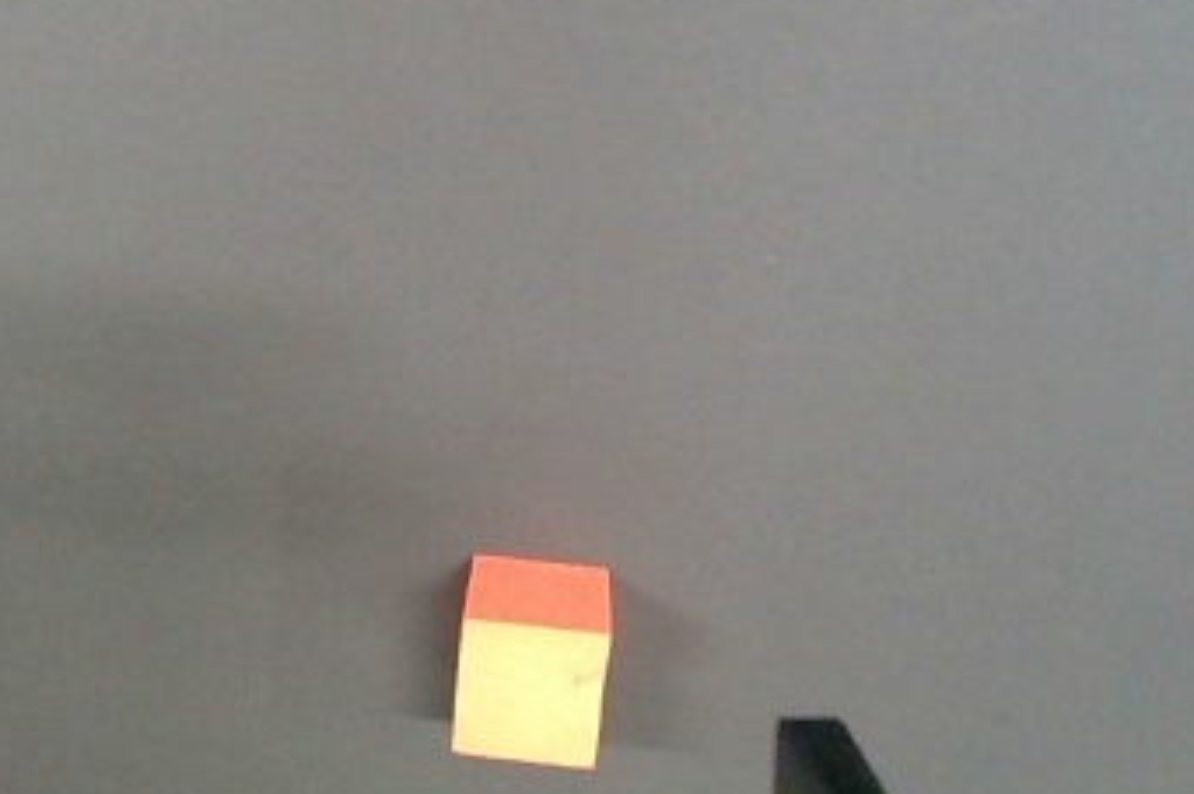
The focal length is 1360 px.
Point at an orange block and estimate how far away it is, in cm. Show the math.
Location: (537, 617)
Edge pixels: (523, 759), (545, 561)
Apparent size = √((545 − 523)² + (759 − 561)²) = 199 px
True size ≈ 8.3 cm
Distance from the camera = focal length × true size ÷ apparent size = 1360 × 8.3 ÷ 199 = 56.7 cm
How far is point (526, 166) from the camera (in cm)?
56.4
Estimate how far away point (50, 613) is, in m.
0.63
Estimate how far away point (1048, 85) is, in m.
0.54
